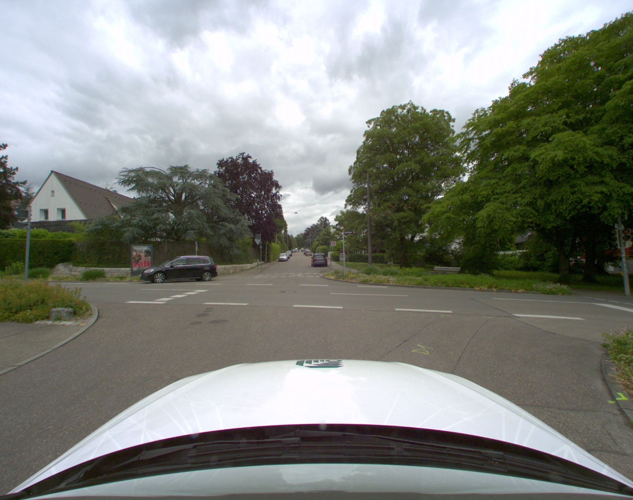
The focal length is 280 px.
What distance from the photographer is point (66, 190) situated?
105ft

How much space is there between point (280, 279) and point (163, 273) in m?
6.89

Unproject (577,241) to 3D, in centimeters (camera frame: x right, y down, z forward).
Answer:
(1650, -52, 1794)

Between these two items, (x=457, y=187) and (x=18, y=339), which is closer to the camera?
(x=18, y=339)

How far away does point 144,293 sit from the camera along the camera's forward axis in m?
11.6

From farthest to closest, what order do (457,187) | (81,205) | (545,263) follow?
1. (81,205)
2. (545,263)
3. (457,187)

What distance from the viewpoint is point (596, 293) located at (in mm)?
13439

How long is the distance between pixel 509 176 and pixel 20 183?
2573 inches

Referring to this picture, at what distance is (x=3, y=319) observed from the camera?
701 cm

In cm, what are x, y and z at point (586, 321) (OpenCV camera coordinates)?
(633, 165, 664)

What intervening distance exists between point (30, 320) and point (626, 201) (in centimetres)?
2523

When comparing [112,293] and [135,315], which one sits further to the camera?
[112,293]

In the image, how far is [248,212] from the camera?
145 ft

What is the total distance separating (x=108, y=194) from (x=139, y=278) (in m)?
29.6

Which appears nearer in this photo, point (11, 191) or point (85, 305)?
point (85, 305)

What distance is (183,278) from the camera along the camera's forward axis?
56.5 ft

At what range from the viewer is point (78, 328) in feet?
20.4

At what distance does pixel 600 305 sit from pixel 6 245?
3626cm

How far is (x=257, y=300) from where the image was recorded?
30.7 feet

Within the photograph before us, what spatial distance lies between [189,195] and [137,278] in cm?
949

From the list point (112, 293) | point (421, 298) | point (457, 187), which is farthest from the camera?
point (457, 187)

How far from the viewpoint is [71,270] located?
2158cm

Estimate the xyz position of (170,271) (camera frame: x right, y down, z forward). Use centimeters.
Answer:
(-885, 132, 1702)
